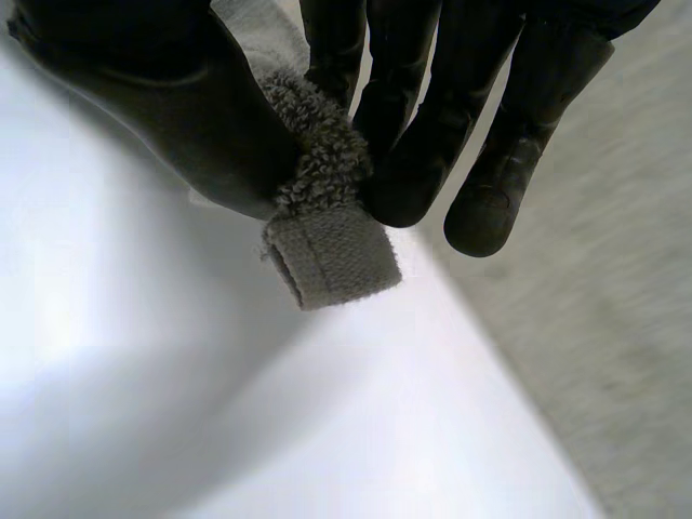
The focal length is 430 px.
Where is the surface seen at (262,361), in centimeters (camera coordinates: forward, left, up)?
(31.5, 5.9, -7.8)

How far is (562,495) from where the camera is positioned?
1.679 ft

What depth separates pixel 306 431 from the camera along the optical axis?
304mm

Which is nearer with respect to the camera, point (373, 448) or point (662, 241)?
point (373, 448)

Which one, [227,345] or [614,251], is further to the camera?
[614,251]

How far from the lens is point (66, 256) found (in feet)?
0.845

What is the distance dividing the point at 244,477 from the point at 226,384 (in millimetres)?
59

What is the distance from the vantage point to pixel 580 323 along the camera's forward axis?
561mm

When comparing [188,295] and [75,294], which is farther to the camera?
[188,295]

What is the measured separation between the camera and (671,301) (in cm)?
50.2

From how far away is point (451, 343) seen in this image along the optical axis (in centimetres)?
54.4

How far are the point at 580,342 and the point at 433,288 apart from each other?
204 millimetres

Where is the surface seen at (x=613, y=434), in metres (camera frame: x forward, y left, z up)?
(0.545, -0.351, -0.231)

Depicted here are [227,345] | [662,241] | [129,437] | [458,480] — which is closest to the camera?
[129,437]

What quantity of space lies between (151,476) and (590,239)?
1.807 feet

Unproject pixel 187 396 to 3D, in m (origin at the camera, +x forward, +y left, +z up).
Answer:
(0.261, 0.095, -0.086)

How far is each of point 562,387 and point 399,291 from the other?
272 millimetres

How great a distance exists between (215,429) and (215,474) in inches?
1.01

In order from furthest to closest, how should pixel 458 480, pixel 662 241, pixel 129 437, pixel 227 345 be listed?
pixel 662 241 → pixel 458 480 → pixel 227 345 → pixel 129 437

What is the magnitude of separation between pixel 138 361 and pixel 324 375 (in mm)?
149

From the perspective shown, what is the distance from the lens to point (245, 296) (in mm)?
339

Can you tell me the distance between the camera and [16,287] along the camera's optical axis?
0.752 ft

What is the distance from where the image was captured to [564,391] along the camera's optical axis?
22.68 inches
